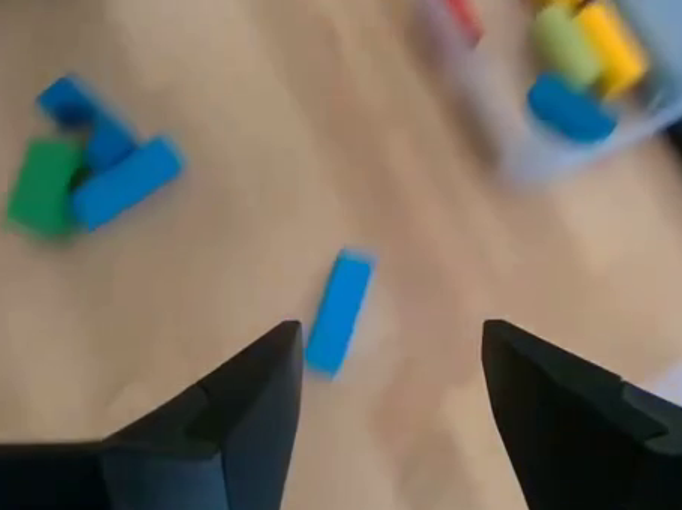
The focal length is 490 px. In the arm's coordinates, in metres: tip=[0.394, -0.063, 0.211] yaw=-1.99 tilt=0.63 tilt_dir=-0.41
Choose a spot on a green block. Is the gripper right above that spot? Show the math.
Green block: pixel (38, 203)
Going straight down, the gripper lands at: (360, 384)
Offset right in the image: about -0.200 m
Offset up in the image: about 0.106 m
Image right, in the arm's axes = (cos(yaw), sin(yaw)) = (cos(-1.99), sin(-1.99)) = (-0.407, -0.913)
Image up, in the arm's axes = (-sin(yaw), cos(yaw)) = (0.913, -0.407)
Move = offset right * image right + offset up * image up = -0.200 * (-0.407, -0.913) + 0.106 * (0.913, -0.407) = (0.178, 0.139) m
Goal = tip + move = (0.394, -0.063) + (0.178, 0.139) = (0.572, 0.076) m
Distance to move = sqrt(0.178^2 + 0.139^2) = 0.226 m
Lined up (within 0.02 m)? 0.226 >= 0.02, so no
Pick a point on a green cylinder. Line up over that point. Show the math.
Green cylinder: pixel (562, 44)
Going straight down, the gripper lands at: (360, 384)
Offset right in the image: about 0.137 m
Offset up in the image: about 0.224 m
Image right, in the arm's axes = (cos(yaw), sin(yaw)) = (cos(-1.99), sin(-1.99)) = (-0.407, -0.913)
Image up, in the arm's axes = (-sin(yaw), cos(yaw)) = (0.913, -0.407)
Move = offset right * image right + offset up * image up = 0.137 * (-0.407, -0.913) + 0.224 * (0.913, -0.407) = (0.149, -0.216) m
Goal = tip + move = (0.394, -0.063) + (0.149, -0.216) = (0.543, -0.279) m
Distance to move = sqrt(0.149^2 + (-0.216)^2) = 0.262 m
Already lined up (within 0.02 m)? 0.262 >= 0.02, so no
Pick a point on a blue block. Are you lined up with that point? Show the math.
Blue block: pixel (329, 342)
Going straight down, the gripper lands at: (360, 384)
Offset right in the image: about -0.020 m
Offset up in the image: about 0.024 m
Image right, in the arm's axes = (cos(yaw), sin(yaw)) = (cos(-1.99), sin(-1.99)) = (-0.407, -0.913)
Image up, in the arm's axes = (-sin(yaw), cos(yaw)) = (0.913, -0.407)
Move = offset right * image right + offset up * image up = -0.020 * (-0.407, -0.913) + 0.024 * (0.913, -0.407) = (0.030, 0.008) m
Goal = tip + move = (0.394, -0.063) + (0.030, 0.008) = (0.424, -0.055) m
Distance to move = sqrt(0.030^2 + 0.008^2) = 0.031 m
Lined up (within 0.02 m)? 0.031 >= 0.02, so no
